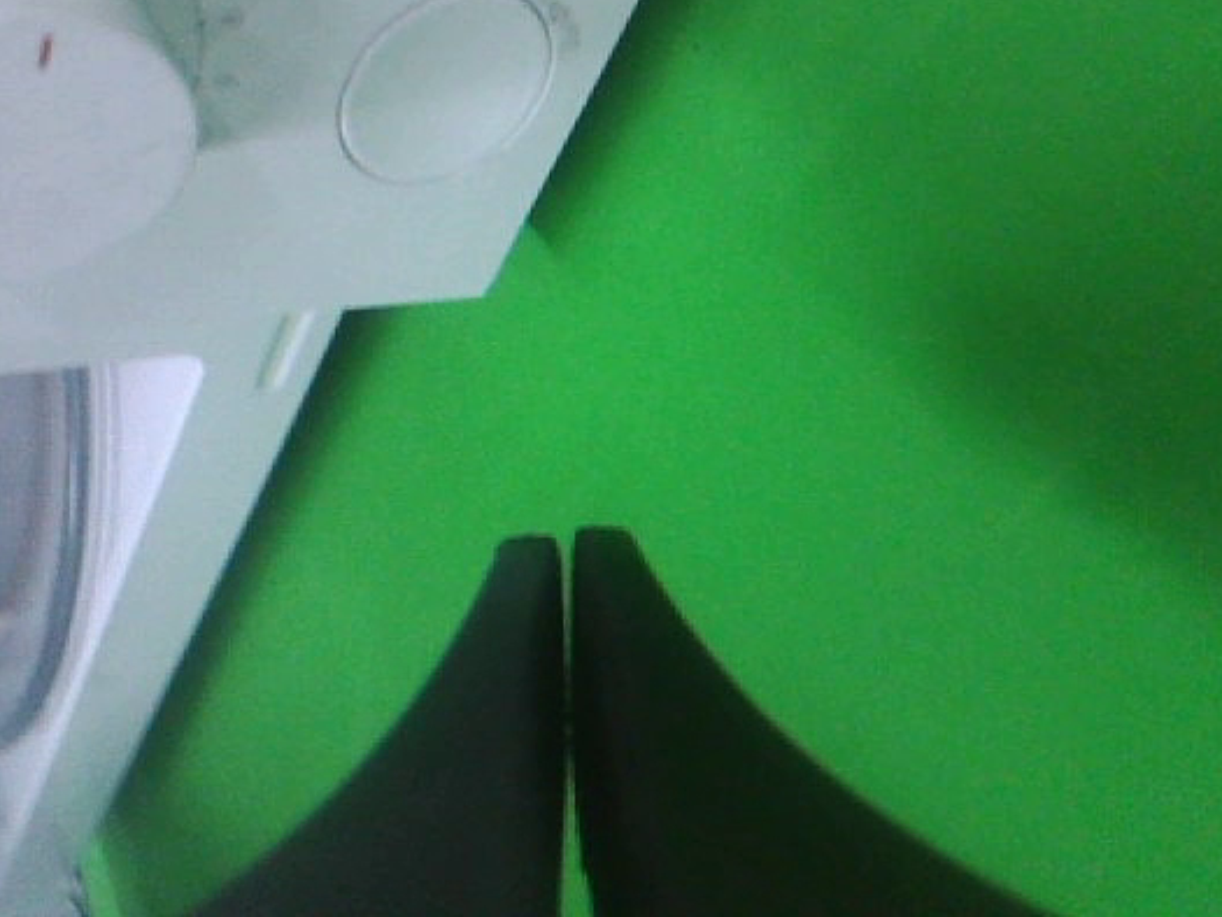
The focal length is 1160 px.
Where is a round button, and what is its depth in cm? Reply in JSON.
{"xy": [450, 80], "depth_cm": 16.8}
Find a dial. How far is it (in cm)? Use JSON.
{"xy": [5, 105], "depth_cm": 11.9}
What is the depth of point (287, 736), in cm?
30.7
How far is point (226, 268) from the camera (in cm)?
17.3
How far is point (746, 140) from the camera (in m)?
0.18
